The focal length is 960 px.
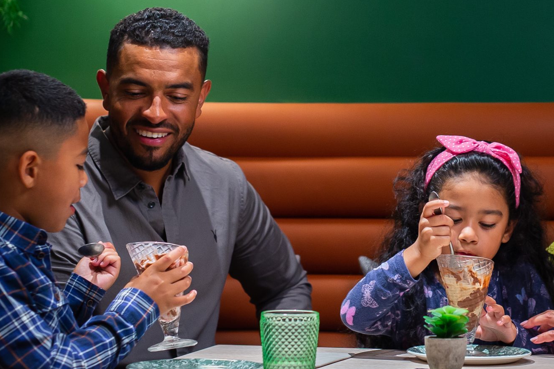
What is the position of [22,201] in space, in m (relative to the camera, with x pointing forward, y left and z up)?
(2.17, 0.55, -0.03)

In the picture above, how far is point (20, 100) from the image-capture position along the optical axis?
7.22 ft

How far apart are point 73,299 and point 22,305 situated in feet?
1.14

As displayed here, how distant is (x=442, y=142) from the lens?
2877 millimetres

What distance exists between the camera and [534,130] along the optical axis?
3235 mm

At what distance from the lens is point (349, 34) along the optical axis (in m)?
3.80

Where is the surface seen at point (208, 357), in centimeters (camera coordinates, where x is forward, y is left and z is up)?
(225, 15, -40)

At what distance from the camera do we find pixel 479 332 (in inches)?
91.4

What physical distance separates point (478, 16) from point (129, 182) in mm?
1587

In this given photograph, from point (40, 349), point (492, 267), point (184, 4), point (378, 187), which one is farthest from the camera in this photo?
point (184, 4)

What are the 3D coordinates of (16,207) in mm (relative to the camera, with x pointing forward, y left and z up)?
(2171, 566, -49)

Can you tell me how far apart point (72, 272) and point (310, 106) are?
1220 millimetres

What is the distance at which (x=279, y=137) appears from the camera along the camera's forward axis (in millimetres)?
3465

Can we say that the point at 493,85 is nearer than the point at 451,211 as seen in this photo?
No

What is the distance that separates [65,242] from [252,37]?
1529 mm

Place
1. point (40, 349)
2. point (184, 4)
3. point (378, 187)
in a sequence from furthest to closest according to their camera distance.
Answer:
point (184, 4) → point (378, 187) → point (40, 349)

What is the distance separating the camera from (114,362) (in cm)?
204

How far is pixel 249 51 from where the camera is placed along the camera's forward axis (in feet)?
12.8

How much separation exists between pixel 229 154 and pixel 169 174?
0.58 meters

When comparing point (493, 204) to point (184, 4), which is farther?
point (184, 4)

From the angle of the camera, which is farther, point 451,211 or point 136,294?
point 451,211

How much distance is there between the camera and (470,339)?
230 cm

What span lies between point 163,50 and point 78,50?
1.29m
